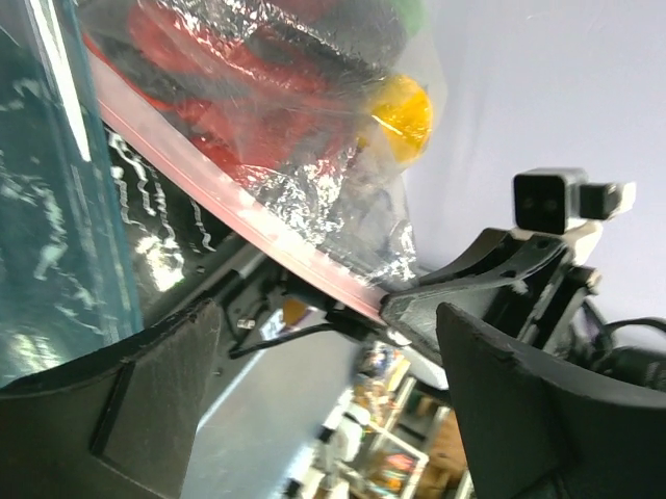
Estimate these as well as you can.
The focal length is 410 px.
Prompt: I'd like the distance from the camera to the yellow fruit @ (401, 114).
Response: Roughly 270 mm

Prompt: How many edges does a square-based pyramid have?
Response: 8 edges

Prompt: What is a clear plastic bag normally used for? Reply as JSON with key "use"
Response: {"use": "holding or packaging items"}

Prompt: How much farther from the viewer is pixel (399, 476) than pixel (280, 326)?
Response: Roughly 2542 mm

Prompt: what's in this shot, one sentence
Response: A close-up wrist-camera view of dark gripper jaws near a clear plastic bag holding red and yellow items, with a pale pink strip along its edge and a blurry cluttered room behind.

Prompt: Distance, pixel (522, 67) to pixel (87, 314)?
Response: Roughly 523 mm

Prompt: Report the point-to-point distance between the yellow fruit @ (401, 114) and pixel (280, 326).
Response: Roughly 298 mm

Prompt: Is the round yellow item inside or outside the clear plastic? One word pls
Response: Inside

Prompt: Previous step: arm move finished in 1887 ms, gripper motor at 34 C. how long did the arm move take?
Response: 1887 ms

